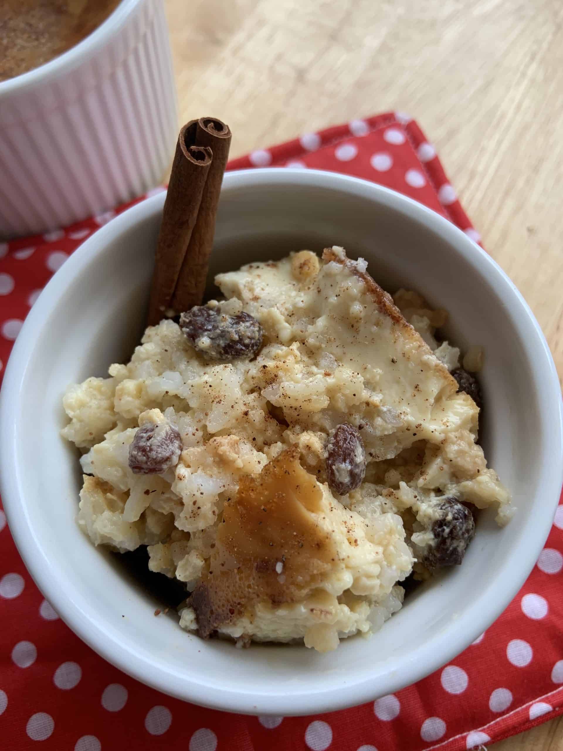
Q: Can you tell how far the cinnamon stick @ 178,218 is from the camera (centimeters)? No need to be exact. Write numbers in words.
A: Eighteen centimetres
